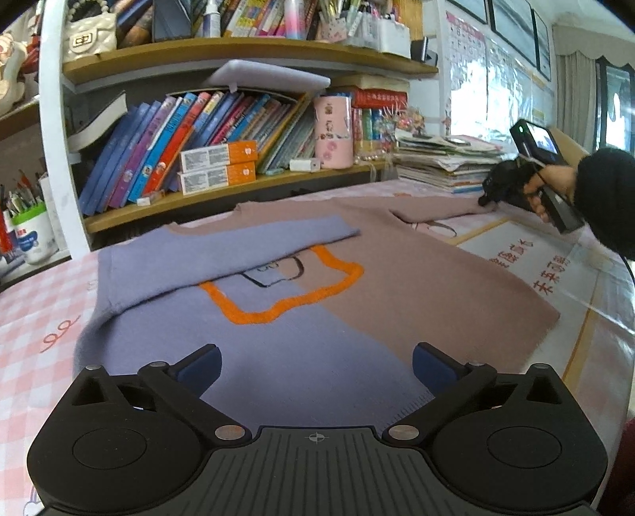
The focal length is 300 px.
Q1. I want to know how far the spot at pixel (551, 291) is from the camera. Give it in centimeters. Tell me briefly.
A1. The depth of the spot at pixel (551, 291) is 24.2 centimeters.

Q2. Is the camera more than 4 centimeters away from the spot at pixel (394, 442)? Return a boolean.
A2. true

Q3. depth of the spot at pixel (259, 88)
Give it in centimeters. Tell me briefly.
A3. Measured from the camera, the spot at pixel (259, 88) is 50.9 centimeters away.

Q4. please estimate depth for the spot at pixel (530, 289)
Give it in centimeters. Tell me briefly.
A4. The distance from the camera to the spot at pixel (530, 289) is 22.5 centimeters.

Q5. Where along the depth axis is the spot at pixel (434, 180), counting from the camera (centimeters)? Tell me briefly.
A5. Looking through the camera, the spot at pixel (434, 180) is about 61.4 centimeters away.

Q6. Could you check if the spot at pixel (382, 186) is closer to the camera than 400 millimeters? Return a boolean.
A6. false

